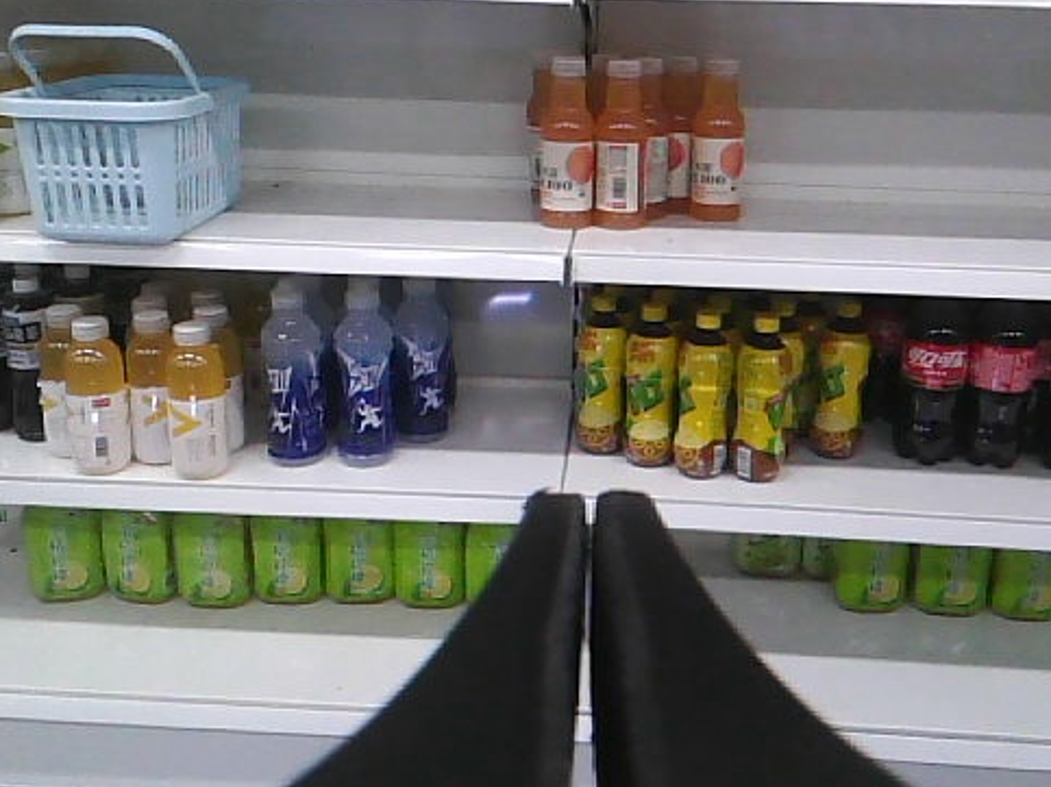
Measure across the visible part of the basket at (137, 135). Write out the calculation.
Physical size ≈ 25.5 cm
Edge pixels: (17, 129), (240, 141)
Size in pixels = √((240 − 17)² + (141 − 129)²) = 223 px
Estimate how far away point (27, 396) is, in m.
1.343
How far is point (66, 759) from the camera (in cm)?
133.6
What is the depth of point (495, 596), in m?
0.090
